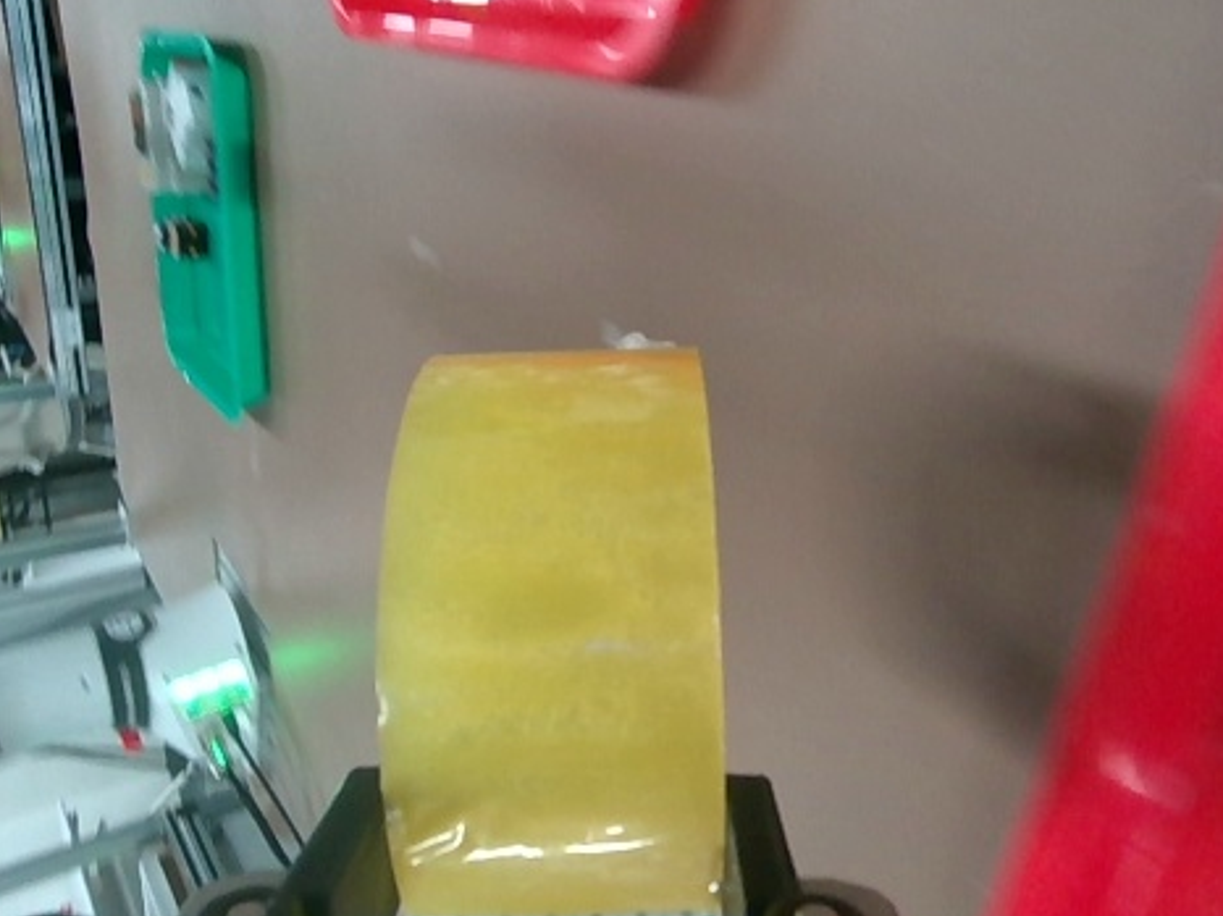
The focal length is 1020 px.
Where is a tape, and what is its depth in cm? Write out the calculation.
Pixel: (549, 618)
Opposite edges: (378, 656), (716, 646)
Apparent size = √((716 - 378)² + (656 - 646)²) = 338 px
Real size ≈ 4.5 cm
Distance = focal length · real size / apparent size = 1020 · 4.5 / 338 = 13.6 cm
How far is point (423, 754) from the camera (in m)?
0.134
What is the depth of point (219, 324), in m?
0.987
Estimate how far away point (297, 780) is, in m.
1.075
